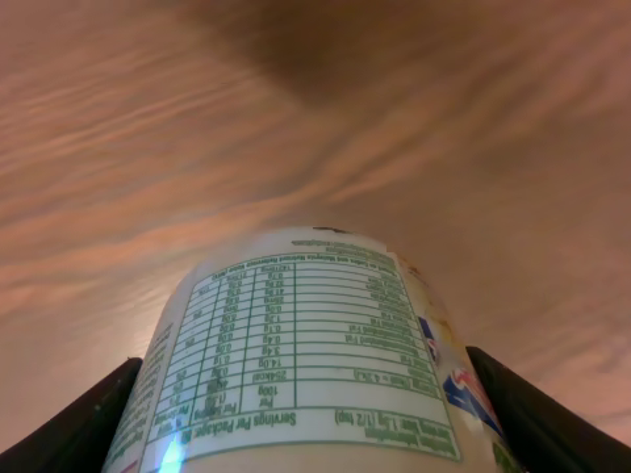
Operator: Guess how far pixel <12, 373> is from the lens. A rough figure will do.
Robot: Approx. 261 millimetres
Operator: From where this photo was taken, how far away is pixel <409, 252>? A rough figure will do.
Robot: Approx. 278 millimetres
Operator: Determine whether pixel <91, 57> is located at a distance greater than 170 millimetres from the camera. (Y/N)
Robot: Y
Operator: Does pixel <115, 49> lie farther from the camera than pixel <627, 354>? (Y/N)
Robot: N
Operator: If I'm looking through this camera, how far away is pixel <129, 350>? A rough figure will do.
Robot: Approx. 267 millimetres
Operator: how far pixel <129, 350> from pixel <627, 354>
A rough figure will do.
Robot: Approx. 343 millimetres
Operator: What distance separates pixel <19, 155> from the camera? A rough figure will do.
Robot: Approx. 240 millimetres
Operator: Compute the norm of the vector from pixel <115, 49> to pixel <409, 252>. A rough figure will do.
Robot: Approx. 214 millimetres
